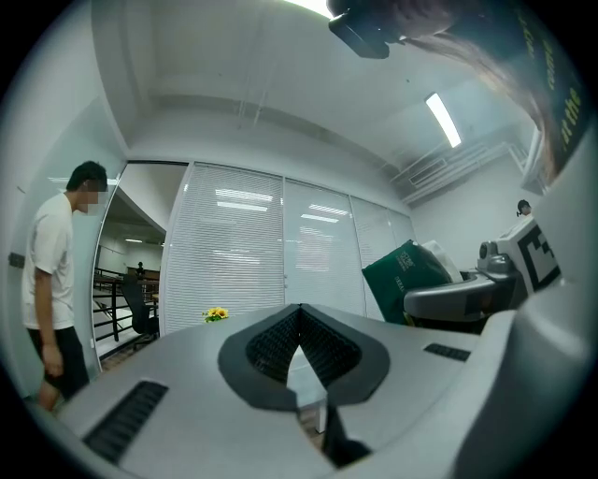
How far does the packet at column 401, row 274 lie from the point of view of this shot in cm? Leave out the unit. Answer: 11
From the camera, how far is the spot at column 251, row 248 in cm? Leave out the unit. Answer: 131
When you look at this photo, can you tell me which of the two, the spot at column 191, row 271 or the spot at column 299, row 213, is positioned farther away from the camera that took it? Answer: spot at column 299, row 213
